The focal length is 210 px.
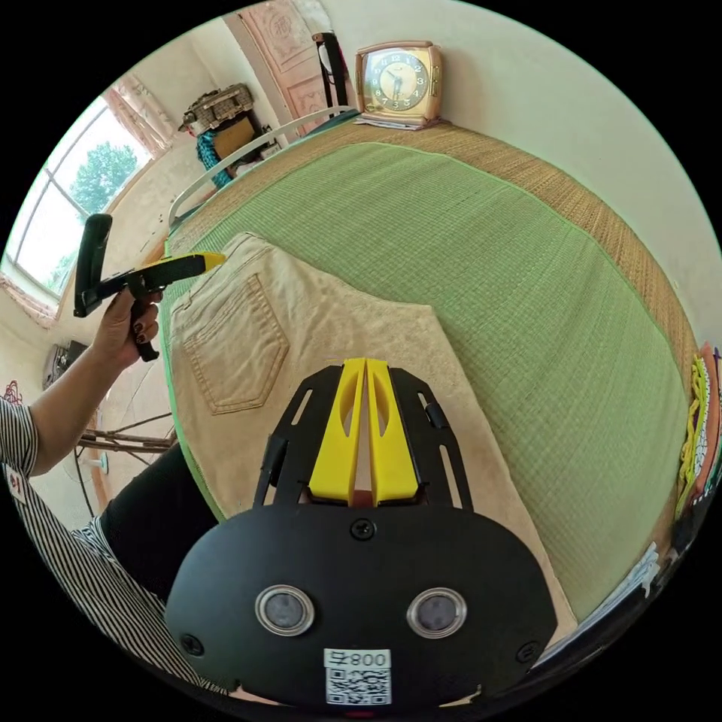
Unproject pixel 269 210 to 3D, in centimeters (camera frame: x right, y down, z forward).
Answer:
(-17.6, -30.0, 31.1)

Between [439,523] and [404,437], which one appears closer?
[439,523]

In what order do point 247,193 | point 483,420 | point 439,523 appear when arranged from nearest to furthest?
point 439,523 < point 483,420 < point 247,193

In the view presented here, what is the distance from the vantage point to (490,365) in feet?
0.574

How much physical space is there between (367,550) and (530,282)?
28.3 cm

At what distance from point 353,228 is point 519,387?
0.909ft

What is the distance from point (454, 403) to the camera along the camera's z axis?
163mm

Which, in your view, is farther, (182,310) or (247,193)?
(247,193)

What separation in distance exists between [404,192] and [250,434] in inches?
15.41

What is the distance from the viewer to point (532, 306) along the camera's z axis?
0.588 feet

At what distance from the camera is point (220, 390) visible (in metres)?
0.202

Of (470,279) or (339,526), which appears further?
(470,279)

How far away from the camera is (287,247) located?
0.263 meters

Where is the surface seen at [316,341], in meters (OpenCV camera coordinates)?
(-0.044, -0.026, 0.197)

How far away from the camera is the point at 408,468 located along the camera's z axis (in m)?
0.066

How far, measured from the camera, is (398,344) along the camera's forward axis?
0.183 metres

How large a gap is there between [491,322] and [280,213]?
377 mm

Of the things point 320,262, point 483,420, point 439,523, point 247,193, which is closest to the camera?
point 439,523

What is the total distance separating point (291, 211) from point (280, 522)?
1.353ft

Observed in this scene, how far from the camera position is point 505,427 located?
0.518 feet

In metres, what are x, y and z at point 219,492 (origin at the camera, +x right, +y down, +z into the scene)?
(-0.156, 0.134, 0.175)

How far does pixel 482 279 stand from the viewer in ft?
0.650

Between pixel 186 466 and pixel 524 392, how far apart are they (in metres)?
0.393
